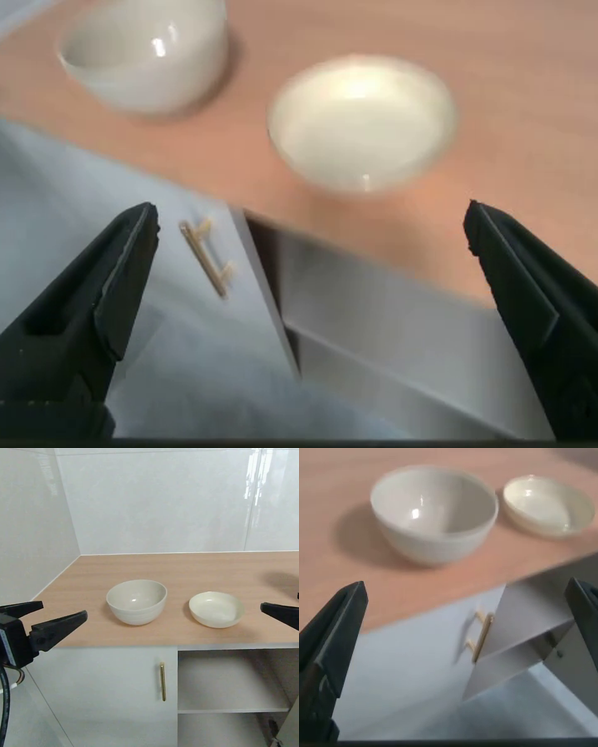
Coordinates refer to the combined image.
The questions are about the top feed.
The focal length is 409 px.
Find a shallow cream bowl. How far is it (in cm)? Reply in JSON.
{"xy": [361, 118], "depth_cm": 36.6}
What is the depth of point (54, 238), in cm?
76.1
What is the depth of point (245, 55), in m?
0.453
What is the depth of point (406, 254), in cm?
28.4
